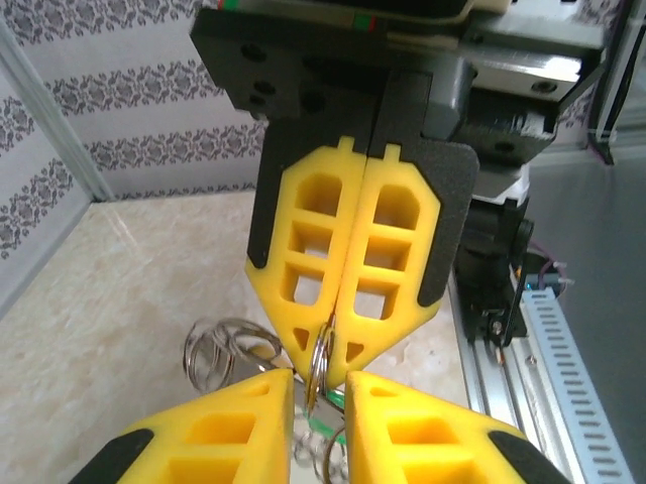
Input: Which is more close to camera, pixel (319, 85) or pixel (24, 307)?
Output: Pixel (319, 85)
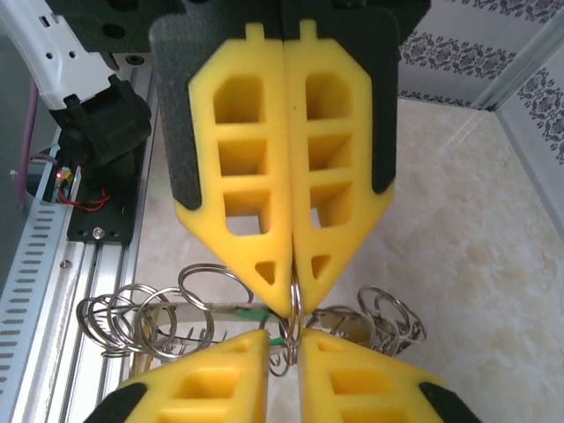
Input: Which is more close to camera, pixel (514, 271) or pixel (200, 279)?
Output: Pixel (200, 279)
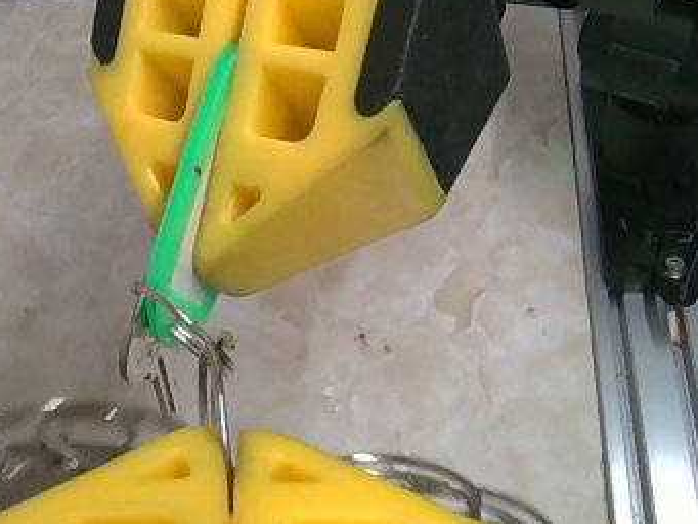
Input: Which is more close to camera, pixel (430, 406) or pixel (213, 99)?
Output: Pixel (213, 99)
